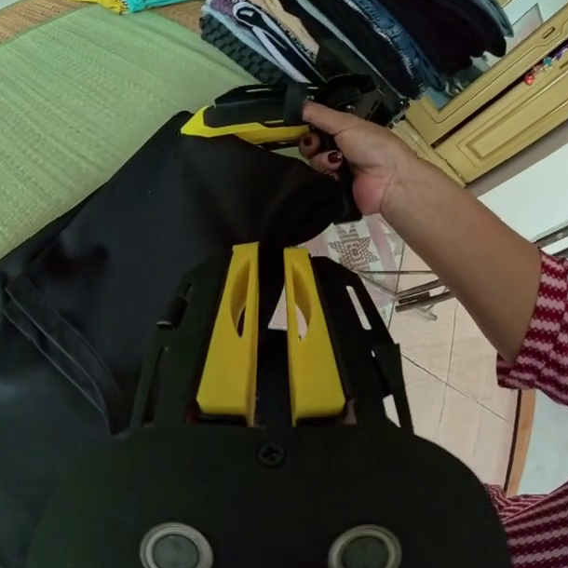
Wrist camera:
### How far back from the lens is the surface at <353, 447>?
About 0.052 m.

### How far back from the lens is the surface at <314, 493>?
About 0.044 m.

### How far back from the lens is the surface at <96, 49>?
About 0.242 m.

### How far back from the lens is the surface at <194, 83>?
About 0.309 m.

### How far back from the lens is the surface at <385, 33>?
About 0.260 m.

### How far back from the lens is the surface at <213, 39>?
About 0.343 m.

